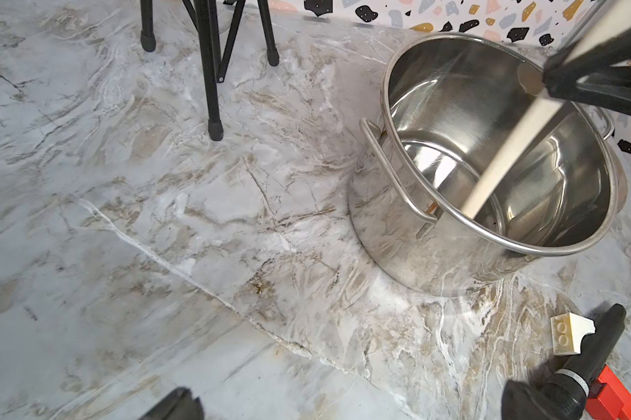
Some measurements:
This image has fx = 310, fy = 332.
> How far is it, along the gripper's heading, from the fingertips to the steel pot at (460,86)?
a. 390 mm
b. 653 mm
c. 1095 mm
a
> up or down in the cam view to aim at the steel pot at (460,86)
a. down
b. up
b
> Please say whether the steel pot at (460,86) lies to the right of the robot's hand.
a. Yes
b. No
a
